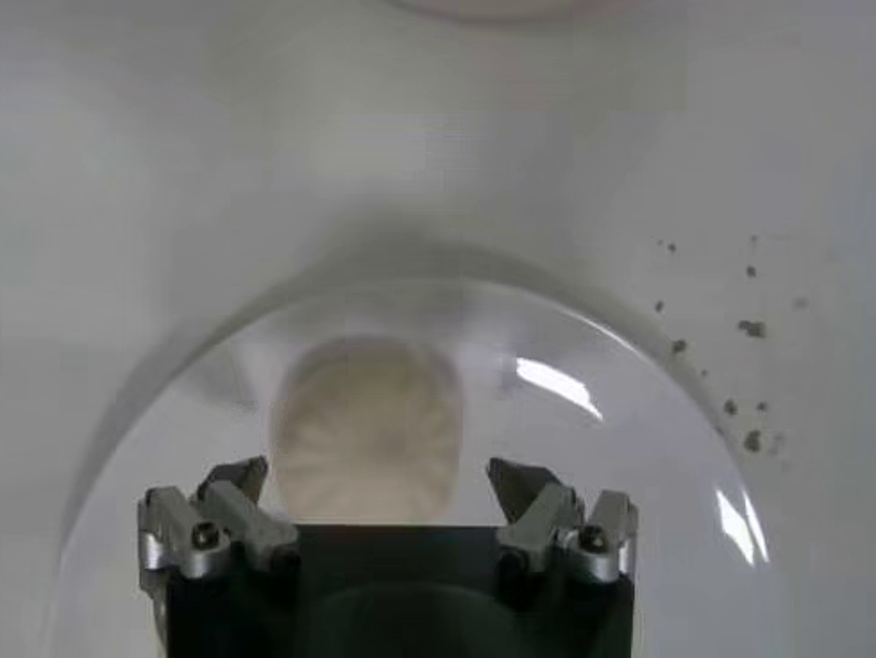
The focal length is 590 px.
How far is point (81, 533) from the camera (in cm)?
23.7
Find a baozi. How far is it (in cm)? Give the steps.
Location: (365, 428)
Edge pixels: (270, 430), (460, 430)
Size in the image = 460 - 270 = 190 px
Actual size: about 8.6 cm
Distance from the camera = focal length * actual size / size in the image = 590 * 8.6 / 190 = 26.7 cm
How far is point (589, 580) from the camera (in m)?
0.146
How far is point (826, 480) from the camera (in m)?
0.294
